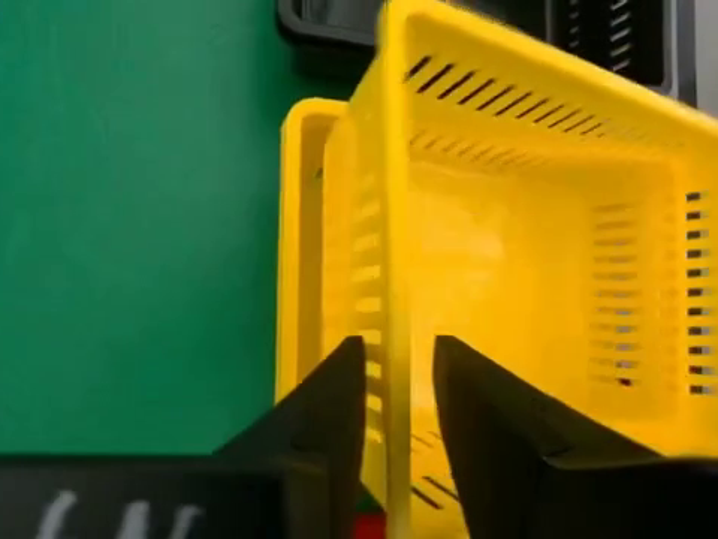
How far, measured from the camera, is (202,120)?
0.649 feet

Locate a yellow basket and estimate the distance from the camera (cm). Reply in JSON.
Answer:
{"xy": [545, 241], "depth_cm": 19.8}

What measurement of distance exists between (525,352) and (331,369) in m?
0.127

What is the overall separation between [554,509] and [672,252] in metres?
0.162

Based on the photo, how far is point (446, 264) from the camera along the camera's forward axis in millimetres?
179

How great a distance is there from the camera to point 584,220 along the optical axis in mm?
201

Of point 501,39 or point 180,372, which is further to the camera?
point 180,372

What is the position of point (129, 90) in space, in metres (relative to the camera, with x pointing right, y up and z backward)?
(-0.091, 0.070, -0.190)

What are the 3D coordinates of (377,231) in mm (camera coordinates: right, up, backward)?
(4, 8, -100)

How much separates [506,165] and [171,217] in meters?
0.131

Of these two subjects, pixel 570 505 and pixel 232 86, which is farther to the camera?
pixel 232 86

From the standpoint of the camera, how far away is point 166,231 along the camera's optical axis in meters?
0.191

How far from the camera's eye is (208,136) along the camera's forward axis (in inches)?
7.80

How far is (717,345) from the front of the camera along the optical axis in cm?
17.1

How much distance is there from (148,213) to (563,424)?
171mm

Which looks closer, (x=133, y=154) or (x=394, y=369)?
(x=394, y=369)

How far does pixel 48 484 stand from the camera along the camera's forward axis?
0.114ft

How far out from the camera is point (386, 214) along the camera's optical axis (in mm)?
95
